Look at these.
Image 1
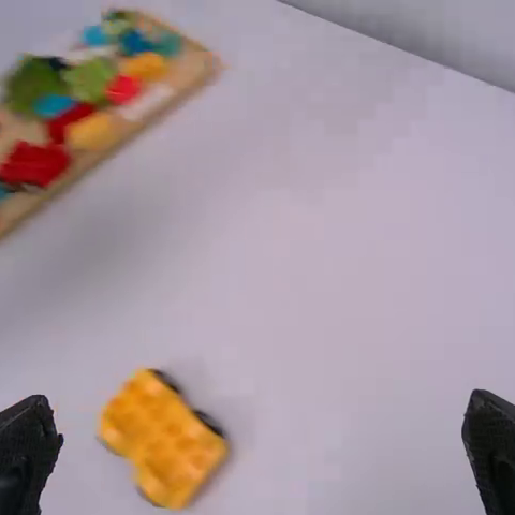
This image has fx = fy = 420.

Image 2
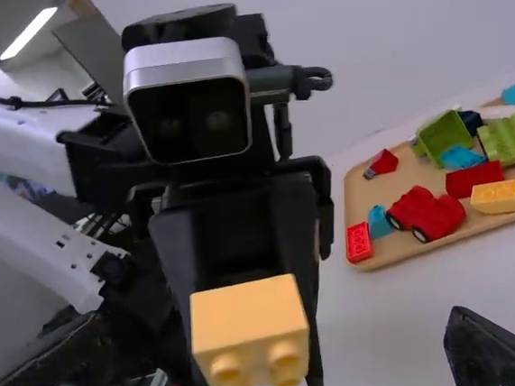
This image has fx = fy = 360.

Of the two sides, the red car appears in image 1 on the left.
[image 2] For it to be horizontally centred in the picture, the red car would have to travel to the left.
